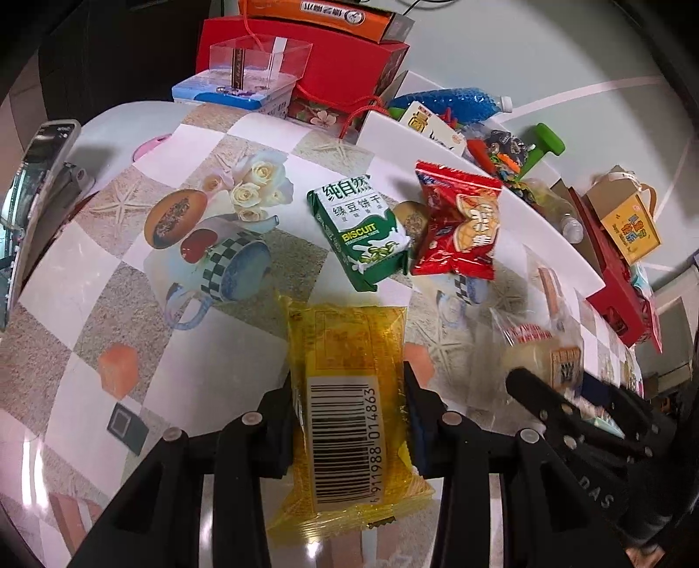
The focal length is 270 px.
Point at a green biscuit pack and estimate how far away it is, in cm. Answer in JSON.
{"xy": [360, 231], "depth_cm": 15.6}
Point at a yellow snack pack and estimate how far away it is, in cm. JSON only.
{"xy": [349, 393], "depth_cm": 10.5}
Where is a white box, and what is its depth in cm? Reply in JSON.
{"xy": [542, 237], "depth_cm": 25.5}
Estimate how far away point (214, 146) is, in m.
0.173
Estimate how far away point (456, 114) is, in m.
0.357
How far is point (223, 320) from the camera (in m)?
0.134
